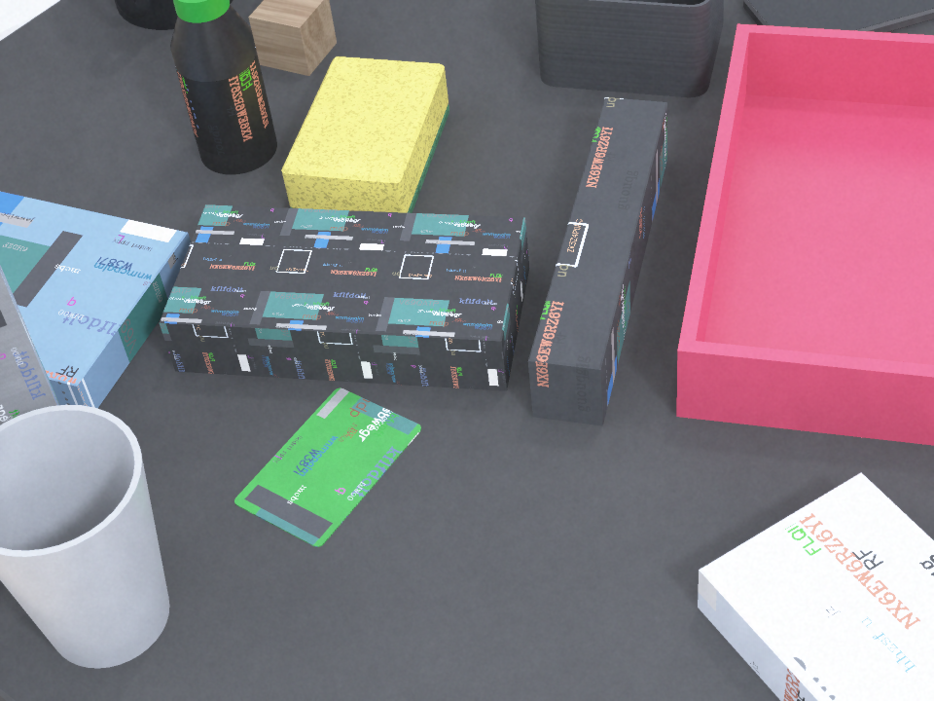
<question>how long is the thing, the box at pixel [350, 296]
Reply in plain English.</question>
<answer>I'd say 18.0 centimetres.</answer>
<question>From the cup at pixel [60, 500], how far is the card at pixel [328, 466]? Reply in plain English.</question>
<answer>About 13.3 centimetres apart.</answer>
